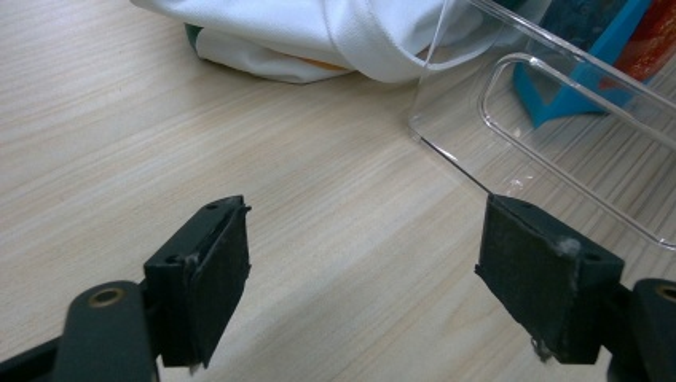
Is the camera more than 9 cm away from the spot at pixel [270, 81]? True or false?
true
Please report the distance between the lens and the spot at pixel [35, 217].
Roughly 14.7 cm.
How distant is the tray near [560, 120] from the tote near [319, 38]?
It's about 15.2 cm.
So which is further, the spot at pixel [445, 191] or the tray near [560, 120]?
The tray near [560, 120] is more distant.
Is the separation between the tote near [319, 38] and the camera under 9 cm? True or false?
false
